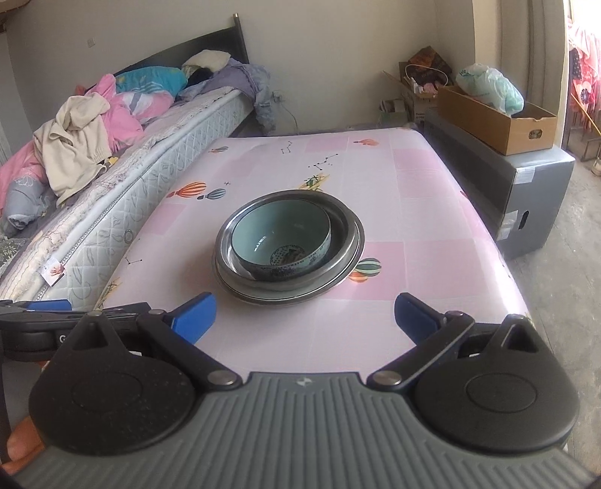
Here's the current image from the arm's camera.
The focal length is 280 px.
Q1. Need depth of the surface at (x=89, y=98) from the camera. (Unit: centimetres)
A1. 80.9 cm

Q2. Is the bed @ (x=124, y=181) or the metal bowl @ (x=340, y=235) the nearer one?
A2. the metal bowl

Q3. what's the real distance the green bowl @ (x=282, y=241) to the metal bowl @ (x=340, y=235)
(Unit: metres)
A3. 0.084 m

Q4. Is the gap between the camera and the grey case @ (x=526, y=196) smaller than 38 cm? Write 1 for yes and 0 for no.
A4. 0

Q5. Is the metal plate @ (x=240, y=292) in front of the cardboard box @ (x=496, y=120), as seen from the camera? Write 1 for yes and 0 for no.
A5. 1

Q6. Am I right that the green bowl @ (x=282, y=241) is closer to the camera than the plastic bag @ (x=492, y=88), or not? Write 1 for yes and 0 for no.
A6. 1

